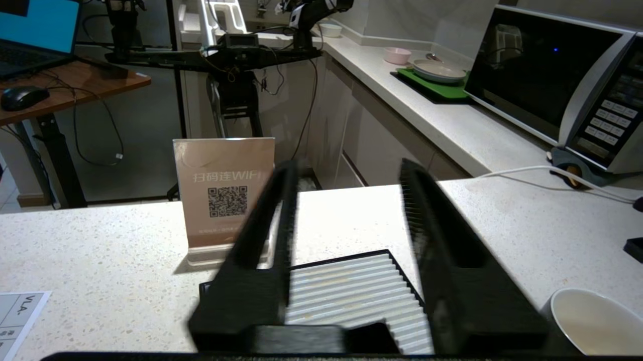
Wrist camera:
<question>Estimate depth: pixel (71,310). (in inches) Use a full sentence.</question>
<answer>Pixel (71,310) sits 12.7 inches from the camera.</answer>
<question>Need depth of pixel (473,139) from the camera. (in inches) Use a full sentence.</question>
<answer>From the lens, pixel (473,139) is about 32.1 inches away.</answer>
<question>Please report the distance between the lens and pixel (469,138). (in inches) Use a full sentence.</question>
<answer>The distance from the camera to pixel (469,138) is 32.2 inches.</answer>
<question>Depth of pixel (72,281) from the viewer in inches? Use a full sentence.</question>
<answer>Pixel (72,281) has a depth from the camera of 13.8 inches.</answer>
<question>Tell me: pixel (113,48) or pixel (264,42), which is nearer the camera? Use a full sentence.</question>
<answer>Checking pixel (113,48) against pixel (264,42), the one with less depth is pixel (113,48).</answer>
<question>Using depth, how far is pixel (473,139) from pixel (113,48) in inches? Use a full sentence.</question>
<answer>The actual distance between pixel (473,139) and pixel (113,48) is close to 48.6 inches.</answer>
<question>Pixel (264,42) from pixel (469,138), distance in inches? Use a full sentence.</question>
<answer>Going straight from pixel (264,42) to pixel (469,138) covers 38.8 inches.</answer>
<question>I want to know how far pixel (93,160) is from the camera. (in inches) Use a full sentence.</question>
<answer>Pixel (93,160) sits 65.2 inches from the camera.</answer>
